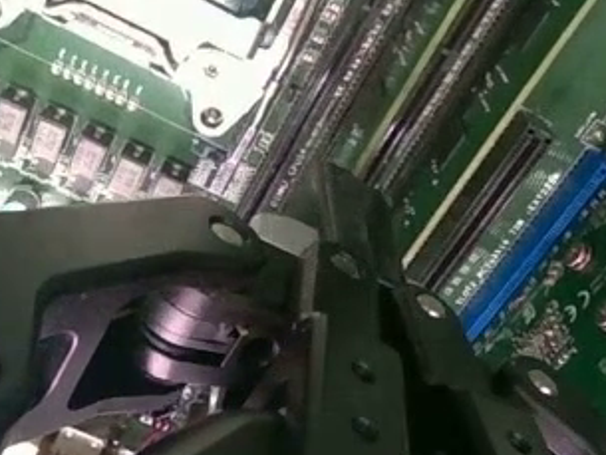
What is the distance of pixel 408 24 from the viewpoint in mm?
178

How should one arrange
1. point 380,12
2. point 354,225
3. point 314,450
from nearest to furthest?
1. point 314,450
2. point 354,225
3. point 380,12

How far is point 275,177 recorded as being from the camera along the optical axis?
19.8 cm

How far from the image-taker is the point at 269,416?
0.295 feet

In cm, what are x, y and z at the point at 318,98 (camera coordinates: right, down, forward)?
(0.4, -3.0, 18.7)

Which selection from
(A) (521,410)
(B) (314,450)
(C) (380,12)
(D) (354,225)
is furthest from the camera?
(C) (380,12)

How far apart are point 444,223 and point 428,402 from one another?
9.5cm

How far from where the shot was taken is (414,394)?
0.368ft

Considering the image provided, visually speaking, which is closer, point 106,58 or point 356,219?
point 356,219

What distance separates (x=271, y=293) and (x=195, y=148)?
0.082 metres

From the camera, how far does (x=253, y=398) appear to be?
4.19 inches

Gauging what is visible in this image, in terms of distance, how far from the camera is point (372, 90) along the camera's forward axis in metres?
0.186

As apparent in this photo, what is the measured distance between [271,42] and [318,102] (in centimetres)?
1.8

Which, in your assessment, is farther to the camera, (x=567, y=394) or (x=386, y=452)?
(x=567, y=394)

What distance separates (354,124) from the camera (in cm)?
19.0

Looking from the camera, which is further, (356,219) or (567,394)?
(356,219)

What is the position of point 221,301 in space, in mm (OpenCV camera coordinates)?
(-12, 11, 114)

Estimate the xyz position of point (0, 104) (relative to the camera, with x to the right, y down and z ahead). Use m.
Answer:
(-0.071, -0.029, 0.185)

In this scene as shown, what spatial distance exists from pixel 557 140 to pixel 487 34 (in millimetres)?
34

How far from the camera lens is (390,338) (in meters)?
0.125

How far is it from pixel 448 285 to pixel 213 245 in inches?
4.40

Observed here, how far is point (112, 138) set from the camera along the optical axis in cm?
19.5

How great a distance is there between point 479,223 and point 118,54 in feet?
0.318
